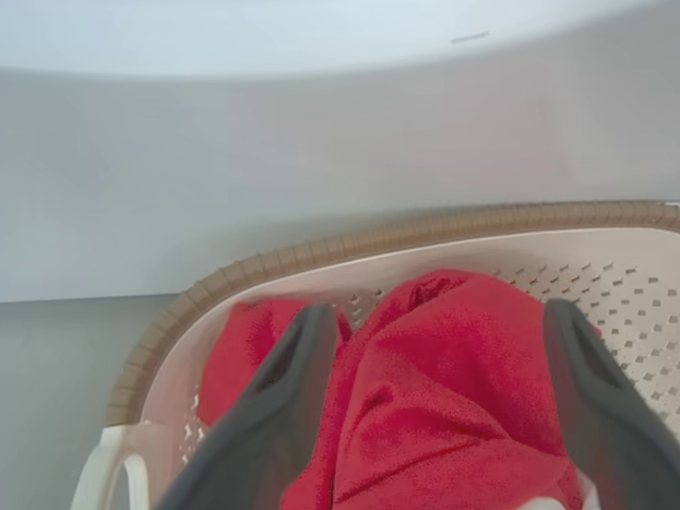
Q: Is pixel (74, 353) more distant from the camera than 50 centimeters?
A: no
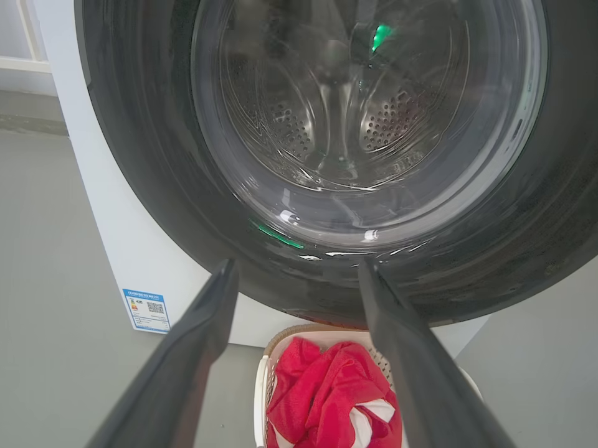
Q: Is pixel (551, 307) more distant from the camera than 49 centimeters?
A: yes
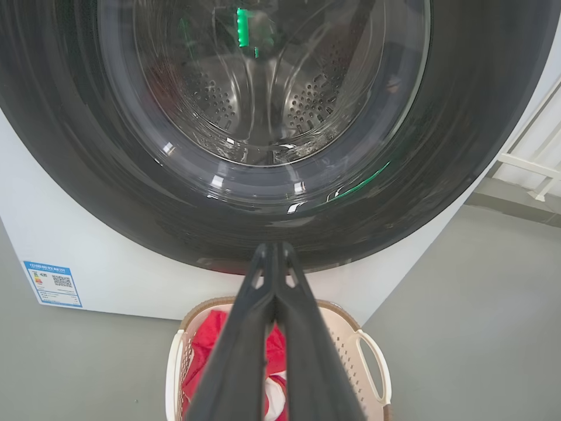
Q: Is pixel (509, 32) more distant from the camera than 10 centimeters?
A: yes
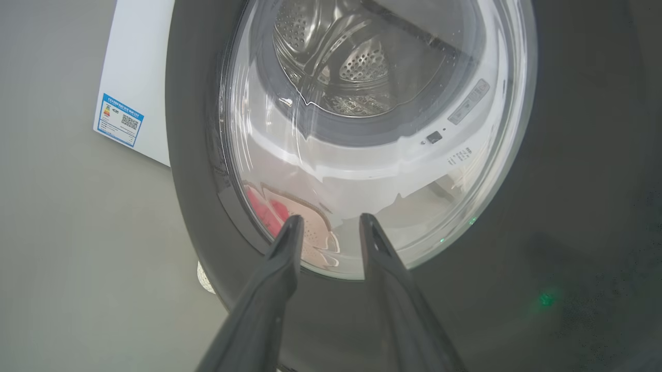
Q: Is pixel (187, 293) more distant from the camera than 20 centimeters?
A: yes
